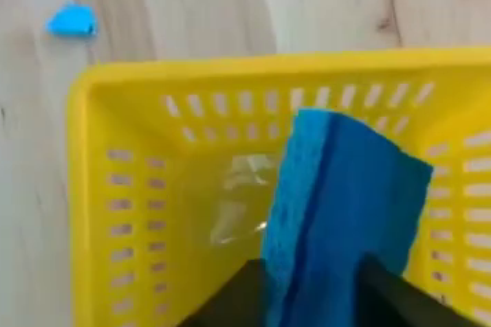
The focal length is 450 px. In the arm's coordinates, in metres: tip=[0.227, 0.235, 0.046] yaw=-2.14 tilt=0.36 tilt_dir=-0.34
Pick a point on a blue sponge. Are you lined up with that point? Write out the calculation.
Blue sponge: pixel (321, 253)
Where the gripper would land: (318, 282)
Gap right in the image ~ 0.000 m
Gap up in the image ~ 0.009 m
Image right, in the arm's axes = (cos(yaw), sin(yaw)) = (cos(-2.14), sin(-2.14)) = (-0.539, -0.842)
Image up, in the arm's axes = (-sin(yaw), cos(yaw)) = (0.842, -0.539)
Move = gap right * image right + gap up * image up = 0.000 * (-0.539, -0.842) + 0.009 * (0.842, -0.539) = (0.008, -0.005) m
Target = tip + move = (0.227, 0.235) + (0.008, -0.005) = (0.235, 0.230) m
Distance to move = sqrt(0.008**2 + (-0.005)**2) = 0.009 m
Lined up (within 0.02 m)? 0.009 < 0.02, so yes
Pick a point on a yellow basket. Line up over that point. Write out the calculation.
Yellow basket: pixel (118, 239)
Where the gripper would land: (318, 282)
Gap right in the image ~ -0.058 m
Gap up in the image ~ 0.008 m
Image right, in the arm's axes = (cos(yaw), sin(yaw)) = (cos(-2.14), sin(-2.14)) = (-0.539, -0.842)
Image up, in the arm's axes = (-sin(yaw), cos(yaw)) = (0.842, -0.539)
Move = gap right * image right + gap up * image up = -0.058 * (-0.539, -0.842) + 0.008 * (0.842, -0.539) = (0.038, 0.045) m
Target = tip + move = (0.227, 0.235) + (0.038, 0.045) = (0.265, 0.280) m
Distance to move = sqrt(0.038**2 + 0.045**2) = 0.059 m
Lined up already (within 0.02 m)? 0.059 >= 0.02, so no
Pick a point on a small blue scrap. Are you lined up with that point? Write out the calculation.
Small blue scrap: pixel (72, 22)
Where the gripper would land: (318, 282)
Gap right in the image ~ -0.092 m
Gap up in the image ~ 0.087 m
Image right, in the arm's axes = (cos(yaw), sin(yaw)) = (cos(-2.14), sin(-2.14)) = (-0.539, -0.842)
Image up, in the arm's axes = (-sin(yaw), cos(yaw)) = (0.842, -0.539)
Move = gap right * image right + gap up * image up = -0.092 * (-0.539, -0.842) + 0.087 * (0.842, -0.539) = (0.123, 0.031) m
Target = tip + move = (0.227, 0.235) + (0.123, 0.031) = (0.350, 0.266) m
Distance to move = sqrt(0.123**2 + 0.031**2) = 0.127 m
Lined up (within 0.02 m)? 0.127 >= 0.02, so no
